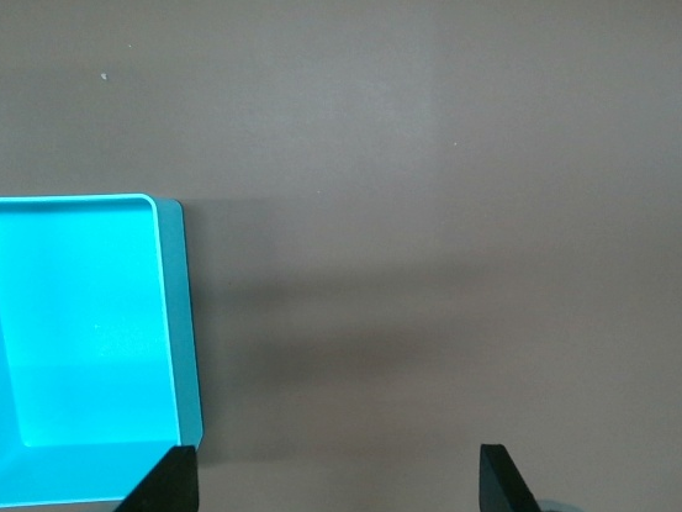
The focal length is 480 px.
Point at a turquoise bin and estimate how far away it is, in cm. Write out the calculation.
Position in the image: (85, 386)
Edge pixels: (79, 196), (87, 500)
Apparent span = sqrt((87 - 79)**2 + (500 - 196)**2) = 304 px
Real span ~ 32.9 cm
Depth = focal length * real span / apparent span = 480 * 32.9 / 304 = 51.9 cm
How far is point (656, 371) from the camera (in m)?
0.622
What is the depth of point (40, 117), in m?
0.513
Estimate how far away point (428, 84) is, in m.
0.530
